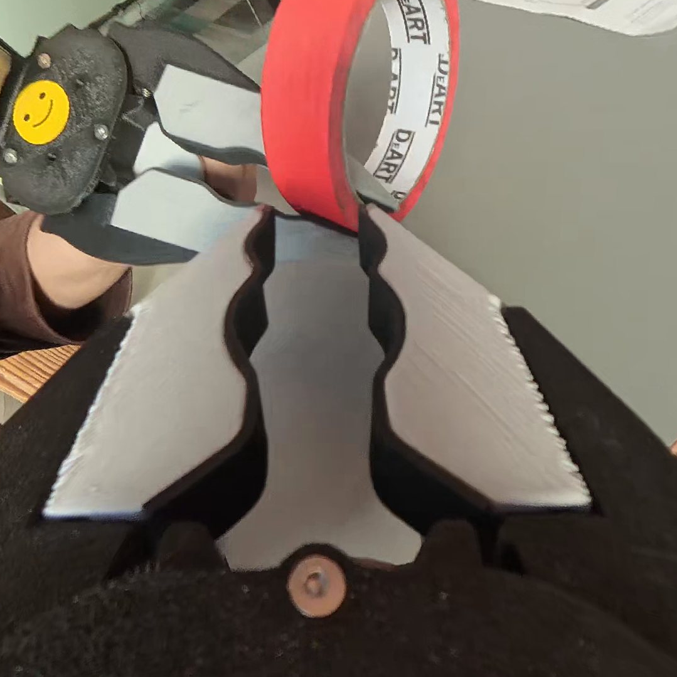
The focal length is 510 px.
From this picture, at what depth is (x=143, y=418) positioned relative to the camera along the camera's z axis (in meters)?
0.076

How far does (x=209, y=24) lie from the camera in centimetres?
402.0

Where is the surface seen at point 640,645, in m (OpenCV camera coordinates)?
(0.028, 0.028, 0.054)

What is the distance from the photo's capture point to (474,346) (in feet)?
0.293

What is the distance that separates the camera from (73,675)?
5.0 cm

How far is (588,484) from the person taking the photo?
71 mm

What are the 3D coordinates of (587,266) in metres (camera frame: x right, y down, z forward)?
(0.120, -0.037, 0.244)

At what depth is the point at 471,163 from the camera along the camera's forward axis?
1.025 feet

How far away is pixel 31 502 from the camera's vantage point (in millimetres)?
66

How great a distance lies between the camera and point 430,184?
319 millimetres

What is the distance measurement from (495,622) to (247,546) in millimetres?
205

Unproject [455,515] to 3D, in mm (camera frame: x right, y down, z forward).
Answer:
(15, 22, 71)

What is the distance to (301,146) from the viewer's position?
0.465 ft
